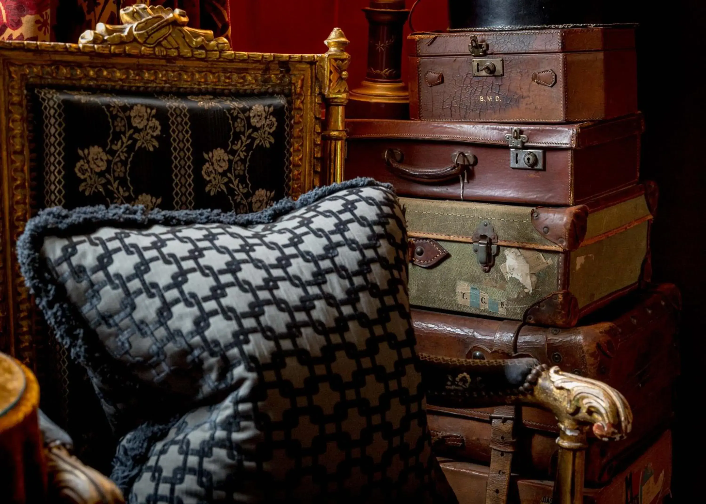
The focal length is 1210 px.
1. how long the leather corner protector at <562, 224> in real life
A: 2 cm
B: 4 cm
C: 8 cm
C
2. Edge to edge, how wide is the metal latch at <486, 246>? I need it in centimeters.
4 cm
3. Could you tell me how long the metal latch at <486, 246> is in the real world?
A: 2 cm
B: 5 cm
C: 3 cm
D: 8 cm
D
4. Estimate the real-world distance between the metal latch at <486, 246> and the olive green canvas trunk at <529, 255>.
A: 7 cm
B: 3 cm
C: 2 cm
D: 1 cm
A
